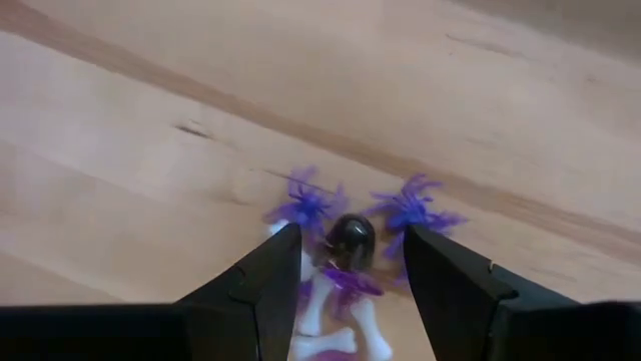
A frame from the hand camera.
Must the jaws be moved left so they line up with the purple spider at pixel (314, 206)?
Yes.

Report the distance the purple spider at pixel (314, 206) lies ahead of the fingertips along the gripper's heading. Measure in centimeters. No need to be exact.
2 centimeters more.

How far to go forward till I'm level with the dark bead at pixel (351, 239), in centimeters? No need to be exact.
The dark bead at pixel (351, 239) is 1 centimeter ahead.

